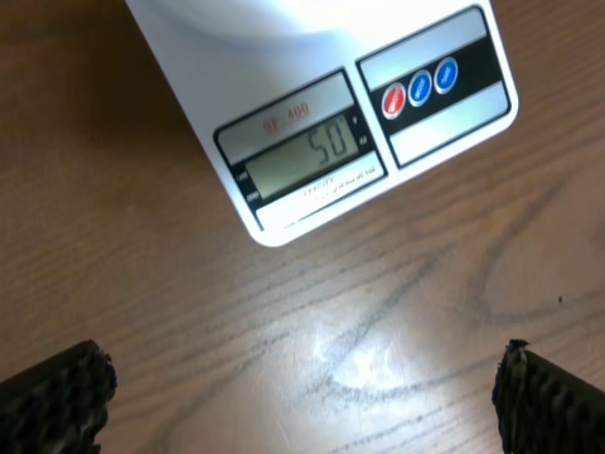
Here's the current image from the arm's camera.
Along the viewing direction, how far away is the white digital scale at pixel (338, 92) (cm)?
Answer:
19 centimeters
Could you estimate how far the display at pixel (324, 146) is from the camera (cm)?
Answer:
19 centimeters
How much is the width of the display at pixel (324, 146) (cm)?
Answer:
2 centimeters
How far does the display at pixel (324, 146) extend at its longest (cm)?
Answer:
5 centimeters
